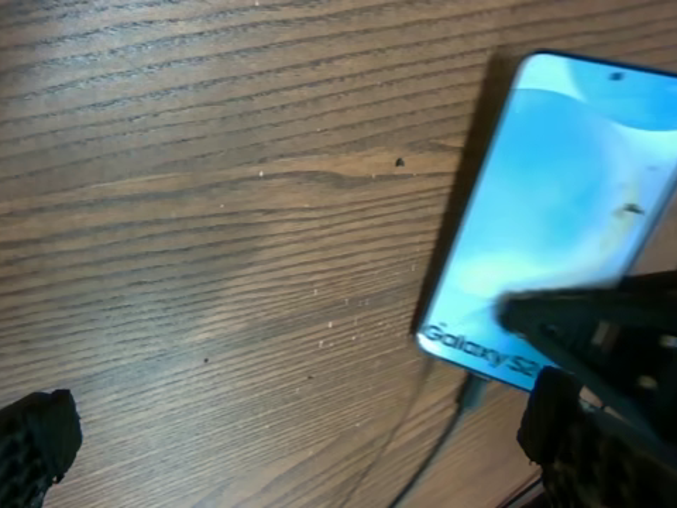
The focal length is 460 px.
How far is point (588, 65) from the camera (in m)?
0.18
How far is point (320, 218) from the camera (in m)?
0.20
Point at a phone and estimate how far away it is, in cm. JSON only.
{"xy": [604, 122], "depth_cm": 18.9}
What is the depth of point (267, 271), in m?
0.20
